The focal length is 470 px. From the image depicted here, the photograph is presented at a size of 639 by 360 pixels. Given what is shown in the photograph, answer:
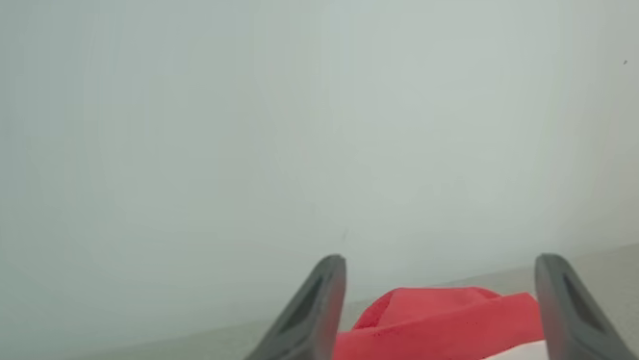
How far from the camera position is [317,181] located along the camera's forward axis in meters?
0.519

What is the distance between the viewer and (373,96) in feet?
1.678

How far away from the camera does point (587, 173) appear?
60.9 centimetres

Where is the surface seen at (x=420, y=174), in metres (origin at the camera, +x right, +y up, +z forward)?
(0.117, 0.008, 0.547)

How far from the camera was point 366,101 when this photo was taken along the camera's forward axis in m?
0.511

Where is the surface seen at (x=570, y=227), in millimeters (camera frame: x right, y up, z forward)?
(362, -64, 625)

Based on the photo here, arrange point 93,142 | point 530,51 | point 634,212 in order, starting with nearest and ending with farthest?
point 93,142 → point 530,51 → point 634,212

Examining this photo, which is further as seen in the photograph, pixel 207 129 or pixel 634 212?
pixel 634 212

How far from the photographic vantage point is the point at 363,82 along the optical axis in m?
0.506

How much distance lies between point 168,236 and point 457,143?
0.325 metres

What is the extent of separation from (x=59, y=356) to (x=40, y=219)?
138mm

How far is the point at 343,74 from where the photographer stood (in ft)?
1.639

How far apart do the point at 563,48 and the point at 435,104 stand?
0.186 meters

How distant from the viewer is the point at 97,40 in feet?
1.470

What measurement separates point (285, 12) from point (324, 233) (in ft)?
0.729

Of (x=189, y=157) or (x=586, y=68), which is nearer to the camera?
(x=189, y=157)

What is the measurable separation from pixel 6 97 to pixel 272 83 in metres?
0.208

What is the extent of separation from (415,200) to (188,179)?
24.3 centimetres

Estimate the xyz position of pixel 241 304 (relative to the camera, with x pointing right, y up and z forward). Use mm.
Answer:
(-84, -136, 528)

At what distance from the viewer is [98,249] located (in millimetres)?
484

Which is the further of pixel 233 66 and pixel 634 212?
pixel 634 212

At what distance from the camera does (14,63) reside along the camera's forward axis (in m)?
0.439

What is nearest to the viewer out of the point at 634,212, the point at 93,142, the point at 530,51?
the point at 93,142
